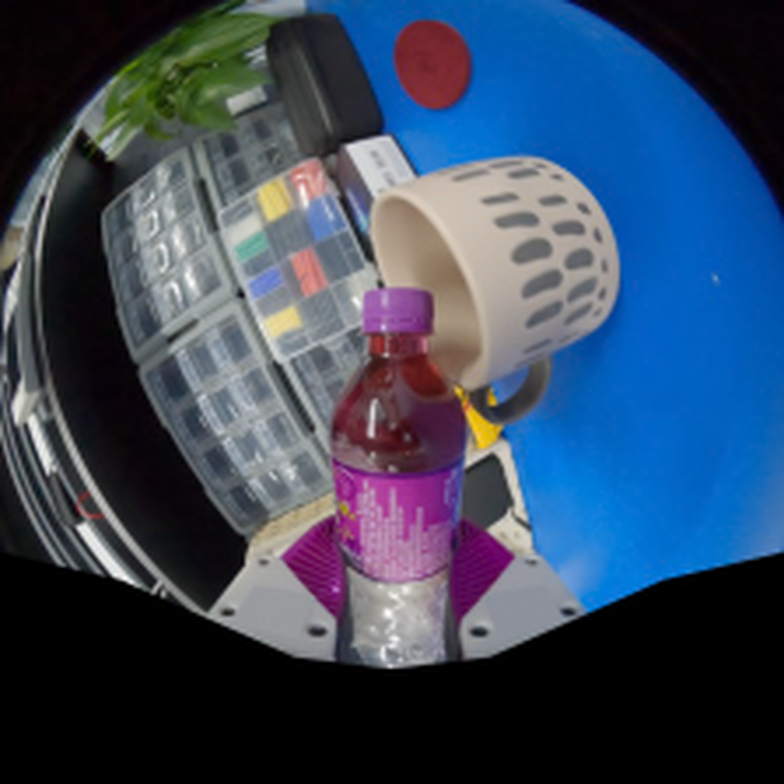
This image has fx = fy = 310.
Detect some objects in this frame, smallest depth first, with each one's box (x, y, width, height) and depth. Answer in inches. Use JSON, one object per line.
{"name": "beige mug", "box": [371, 158, 249, 266], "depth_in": 3.4}
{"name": "small white box", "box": [336, 136, 80, 120], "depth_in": 8.2}
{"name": "yellow object", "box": [259, 178, 35, 42], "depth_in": 10.2}
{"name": "clear plastic organizer box", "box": [220, 158, 158, 202], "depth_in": 11.1}
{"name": "yellow object", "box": [266, 308, 35, 28], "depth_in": 11.8}
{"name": "yellow object", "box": [455, 388, 49, 60], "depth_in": 12.2}
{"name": "clear plastic organizer box", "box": [140, 301, 192, 235], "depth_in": 13.1}

